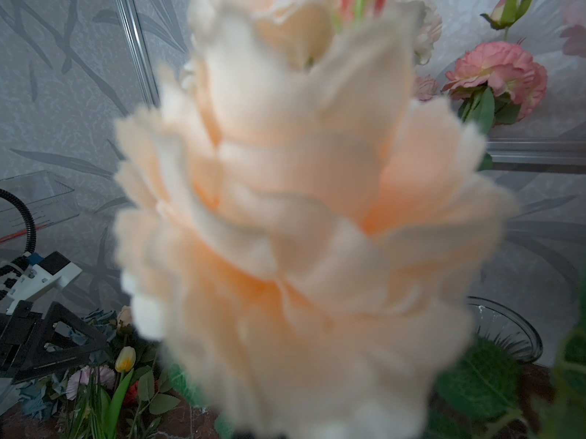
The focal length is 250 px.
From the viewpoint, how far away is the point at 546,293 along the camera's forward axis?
0.483 meters

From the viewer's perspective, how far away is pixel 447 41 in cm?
39.9

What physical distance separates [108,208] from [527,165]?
91.8cm

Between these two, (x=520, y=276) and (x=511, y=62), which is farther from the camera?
(x=520, y=276)

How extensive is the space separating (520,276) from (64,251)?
3.280 ft

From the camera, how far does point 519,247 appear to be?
1.554ft

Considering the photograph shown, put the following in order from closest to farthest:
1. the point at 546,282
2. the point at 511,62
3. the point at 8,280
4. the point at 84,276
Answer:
the point at 511,62
the point at 8,280
the point at 546,282
the point at 84,276

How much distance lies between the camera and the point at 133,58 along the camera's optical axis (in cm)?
64.9

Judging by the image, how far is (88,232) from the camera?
0.619 m

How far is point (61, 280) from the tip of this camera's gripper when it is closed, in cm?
40.5

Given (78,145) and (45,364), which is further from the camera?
(78,145)

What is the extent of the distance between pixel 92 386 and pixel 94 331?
0.651 feet

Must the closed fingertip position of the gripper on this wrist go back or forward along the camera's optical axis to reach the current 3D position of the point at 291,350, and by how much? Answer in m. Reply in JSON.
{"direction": "back", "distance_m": 0.030}

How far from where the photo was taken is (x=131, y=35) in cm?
62.8

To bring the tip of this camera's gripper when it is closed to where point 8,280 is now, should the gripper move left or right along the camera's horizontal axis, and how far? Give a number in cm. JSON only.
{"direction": "left", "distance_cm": 37.4}

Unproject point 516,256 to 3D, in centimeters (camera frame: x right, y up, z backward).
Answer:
(40.9, -6.3, -48.1)

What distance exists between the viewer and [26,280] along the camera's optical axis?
30.7 cm

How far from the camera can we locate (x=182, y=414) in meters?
0.452

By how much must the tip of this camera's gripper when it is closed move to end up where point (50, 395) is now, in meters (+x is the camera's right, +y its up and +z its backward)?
(-0.467, -0.270, -0.351)

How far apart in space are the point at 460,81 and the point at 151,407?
0.672 m

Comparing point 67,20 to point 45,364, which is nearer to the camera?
point 45,364

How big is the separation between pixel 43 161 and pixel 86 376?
44.4 cm

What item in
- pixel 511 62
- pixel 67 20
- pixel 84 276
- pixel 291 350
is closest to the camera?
pixel 291 350

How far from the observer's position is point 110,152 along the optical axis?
0.639 meters

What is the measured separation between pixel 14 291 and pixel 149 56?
629 mm

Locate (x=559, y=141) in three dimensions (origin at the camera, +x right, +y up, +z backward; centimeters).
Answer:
(38.5, 10.6, -38.7)

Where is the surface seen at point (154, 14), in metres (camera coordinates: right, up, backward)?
(-0.348, 0.481, -0.599)
